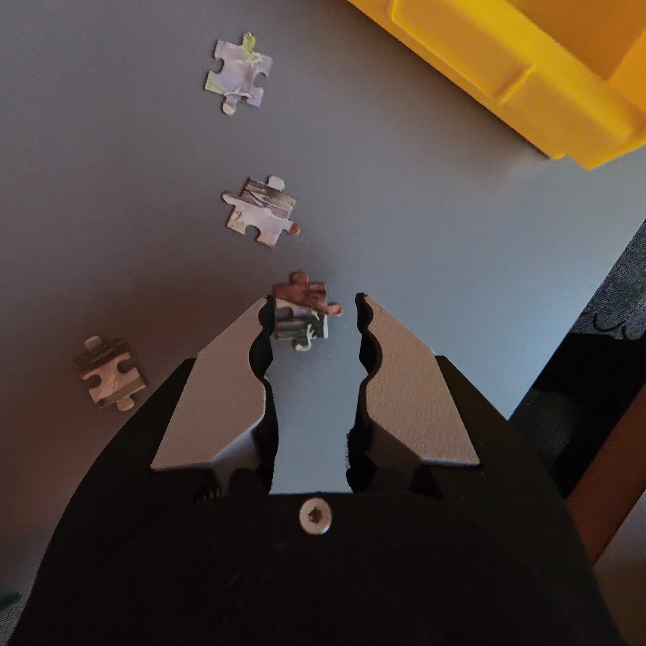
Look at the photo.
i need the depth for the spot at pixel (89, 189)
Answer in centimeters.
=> 16.6
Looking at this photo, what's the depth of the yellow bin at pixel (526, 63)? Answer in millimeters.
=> 132
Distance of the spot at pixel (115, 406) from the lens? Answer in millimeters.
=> 169
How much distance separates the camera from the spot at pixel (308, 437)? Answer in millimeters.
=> 176
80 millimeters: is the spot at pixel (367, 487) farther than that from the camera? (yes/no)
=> Yes.
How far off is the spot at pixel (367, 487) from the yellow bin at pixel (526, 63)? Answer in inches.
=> 9.5
